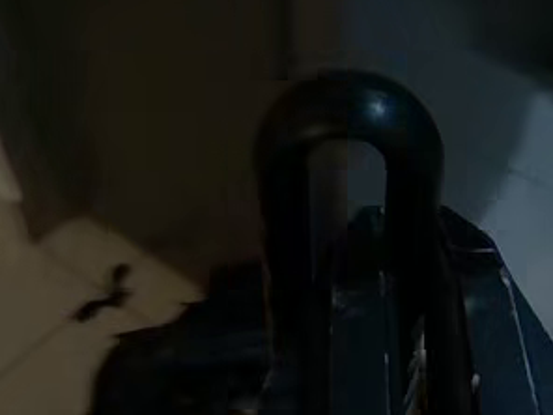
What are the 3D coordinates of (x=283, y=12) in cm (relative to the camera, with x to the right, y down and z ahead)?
(0.6, -16.8, 63.3)

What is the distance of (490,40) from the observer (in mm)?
860

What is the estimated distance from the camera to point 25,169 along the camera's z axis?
107.2 cm

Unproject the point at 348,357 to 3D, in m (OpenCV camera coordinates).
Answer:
(0.007, 0.014, 0.074)

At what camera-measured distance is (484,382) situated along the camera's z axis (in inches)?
2.83

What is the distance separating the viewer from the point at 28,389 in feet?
3.22

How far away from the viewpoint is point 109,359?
735mm

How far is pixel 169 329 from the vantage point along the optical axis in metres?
0.74

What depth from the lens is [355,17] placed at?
0.60m

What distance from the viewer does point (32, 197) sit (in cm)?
110.4

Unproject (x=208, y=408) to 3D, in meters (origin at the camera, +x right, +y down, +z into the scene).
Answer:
(-0.058, 0.174, 0.682)

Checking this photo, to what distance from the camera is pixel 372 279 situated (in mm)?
86
